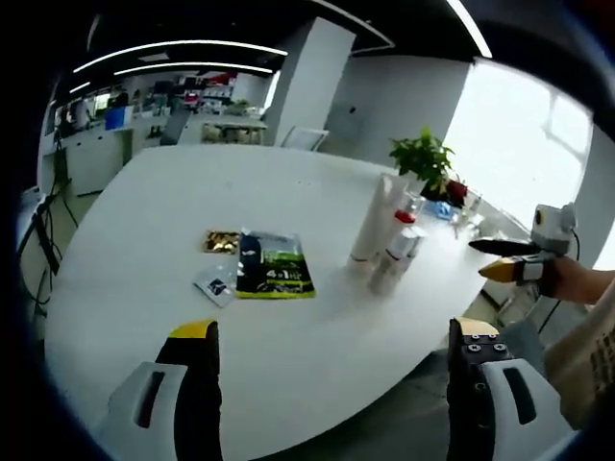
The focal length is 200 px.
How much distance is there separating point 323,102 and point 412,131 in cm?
129.9

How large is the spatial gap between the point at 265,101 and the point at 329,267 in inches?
234.16

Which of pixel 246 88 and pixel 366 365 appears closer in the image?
pixel 366 365

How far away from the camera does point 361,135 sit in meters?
2.80

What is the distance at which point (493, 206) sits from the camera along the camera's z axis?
62.70 inches

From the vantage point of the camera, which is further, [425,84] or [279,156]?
[425,84]

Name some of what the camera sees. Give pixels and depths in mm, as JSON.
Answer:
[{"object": "red-capped bottle", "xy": [397, 252], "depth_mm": 291}, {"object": "green-and-black packet", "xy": [274, 267], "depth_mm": 319}, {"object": "tube", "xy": [373, 224], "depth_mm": 312}]

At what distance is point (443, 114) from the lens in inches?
72.54

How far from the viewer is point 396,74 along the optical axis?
213.4cm

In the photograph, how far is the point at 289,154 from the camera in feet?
3.30

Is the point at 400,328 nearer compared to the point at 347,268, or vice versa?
the point at 400,328

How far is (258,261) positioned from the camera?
1.042 ft

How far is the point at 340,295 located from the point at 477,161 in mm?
2309

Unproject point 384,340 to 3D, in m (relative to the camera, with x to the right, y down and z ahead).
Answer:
(0.082, 0.151, 0.258)

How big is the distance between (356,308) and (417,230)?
15.4 centimetres

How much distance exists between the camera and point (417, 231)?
297 millimetres

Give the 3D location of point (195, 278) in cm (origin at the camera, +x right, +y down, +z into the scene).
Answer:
(-19.5, 6.3, 25.0)

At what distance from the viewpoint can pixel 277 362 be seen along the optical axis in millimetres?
195
